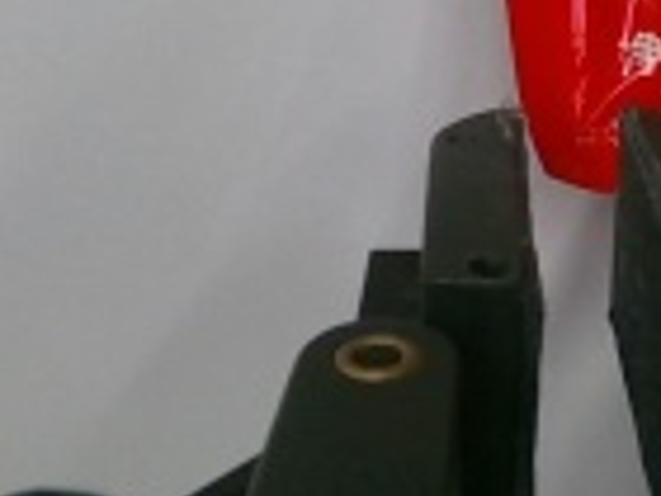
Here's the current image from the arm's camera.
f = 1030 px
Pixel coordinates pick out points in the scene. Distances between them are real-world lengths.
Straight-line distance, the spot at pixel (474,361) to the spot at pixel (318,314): 6.0 cm.
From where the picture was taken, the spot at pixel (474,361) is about 8.0 cm away.
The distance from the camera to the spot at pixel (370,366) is 7.5 cm.
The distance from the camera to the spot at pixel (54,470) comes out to 14.0 cm.
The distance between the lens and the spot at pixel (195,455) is 13.7 cm.
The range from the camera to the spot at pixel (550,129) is 10.8 cm.
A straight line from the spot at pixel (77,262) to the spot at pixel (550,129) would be 7.2 cm long.
